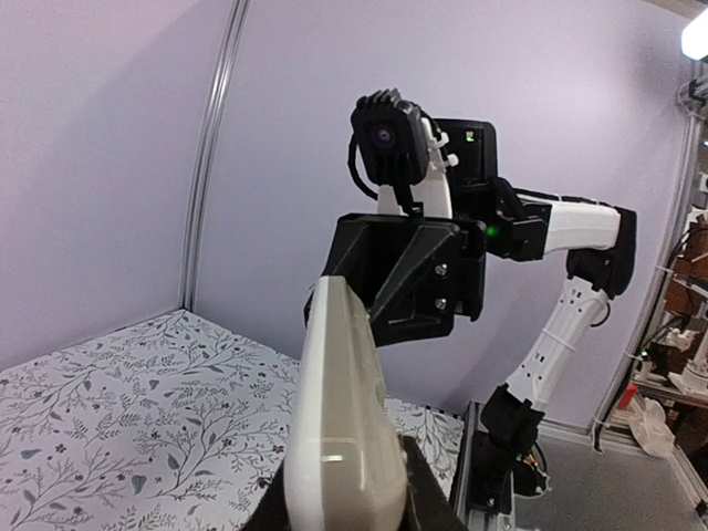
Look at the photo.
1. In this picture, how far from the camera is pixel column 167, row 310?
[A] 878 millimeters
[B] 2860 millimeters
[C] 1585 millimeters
[A]
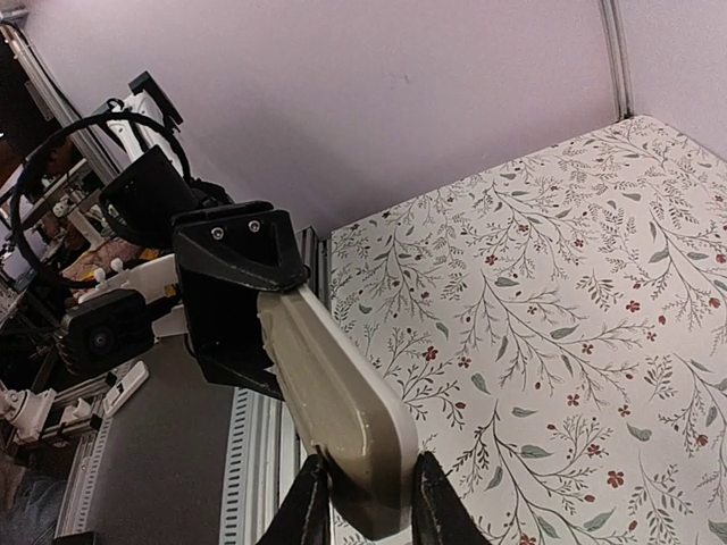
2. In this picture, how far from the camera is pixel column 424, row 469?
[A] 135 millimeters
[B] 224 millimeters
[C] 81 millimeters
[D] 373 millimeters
[C]
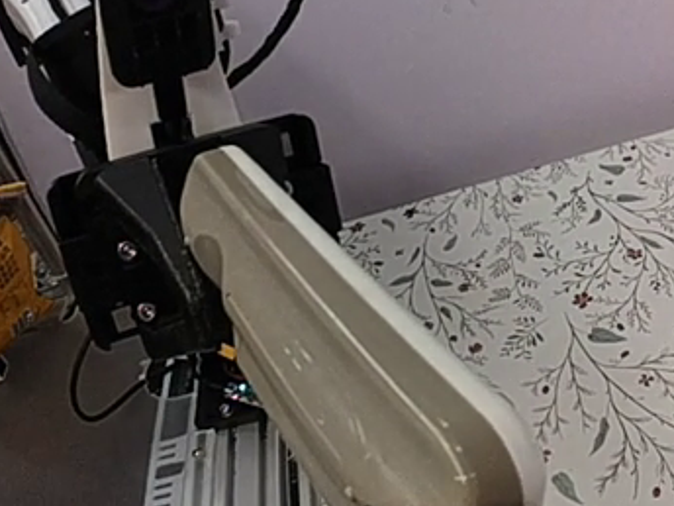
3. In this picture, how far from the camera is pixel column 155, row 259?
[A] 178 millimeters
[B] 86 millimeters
[A]
